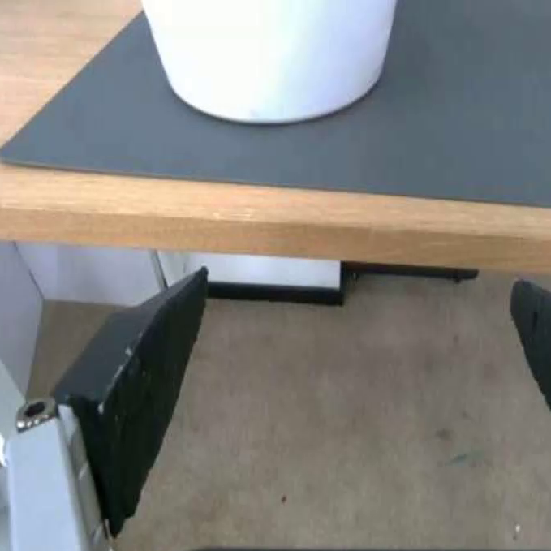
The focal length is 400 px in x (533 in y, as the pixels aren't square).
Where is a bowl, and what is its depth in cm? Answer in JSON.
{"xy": [271, 56], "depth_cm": 27.7}
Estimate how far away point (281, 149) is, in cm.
29.4
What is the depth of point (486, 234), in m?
0.255
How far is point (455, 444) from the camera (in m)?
0.999
